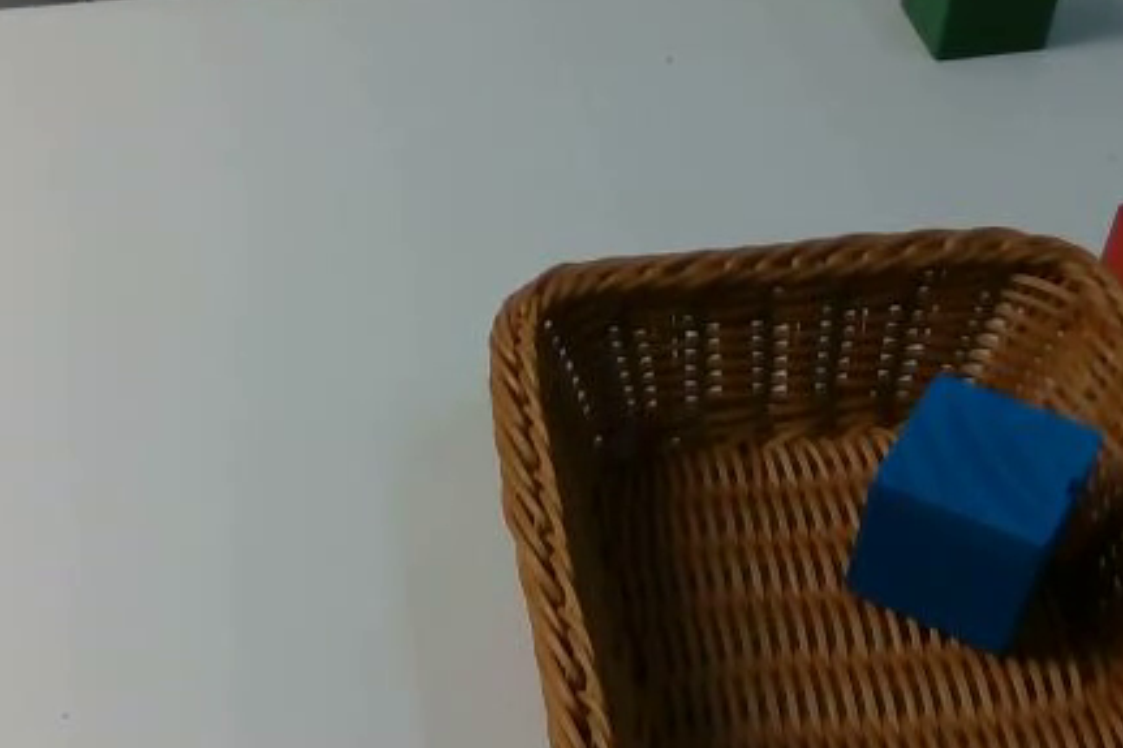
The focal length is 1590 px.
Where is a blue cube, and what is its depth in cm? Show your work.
Pixel: (980, 483)
Edge pixels: (916, 619), (1017, 401)
Size in pixels = sqrt((1017 - 916)**2 + (619 - 401)**2) = 240 px
Actual size ~ 6.9 cm
Distance = focal length * actual size / size in pixels = 1590 * 6.9 / 240 = 45.7 cm
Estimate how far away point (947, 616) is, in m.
0.472
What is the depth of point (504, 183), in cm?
64.8
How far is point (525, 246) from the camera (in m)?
0.621
